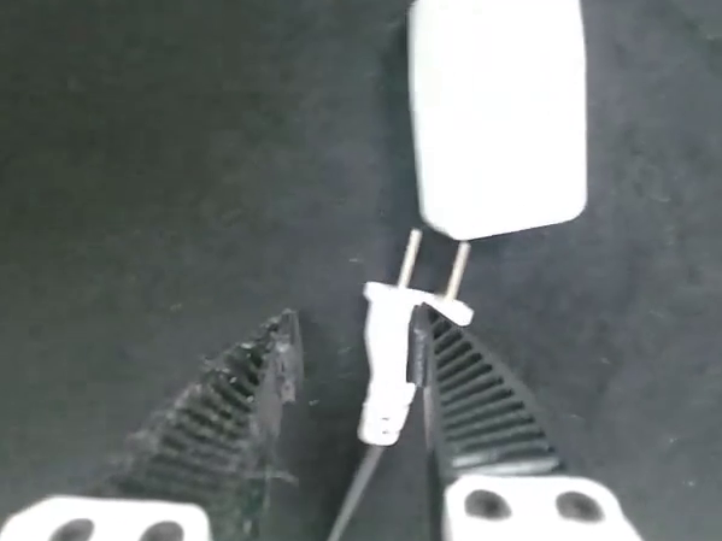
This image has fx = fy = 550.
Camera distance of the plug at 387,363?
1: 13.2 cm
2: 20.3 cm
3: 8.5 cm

1

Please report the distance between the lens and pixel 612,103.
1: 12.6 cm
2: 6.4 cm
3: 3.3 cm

1

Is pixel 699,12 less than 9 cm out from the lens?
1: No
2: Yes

1

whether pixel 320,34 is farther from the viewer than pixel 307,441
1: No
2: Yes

1

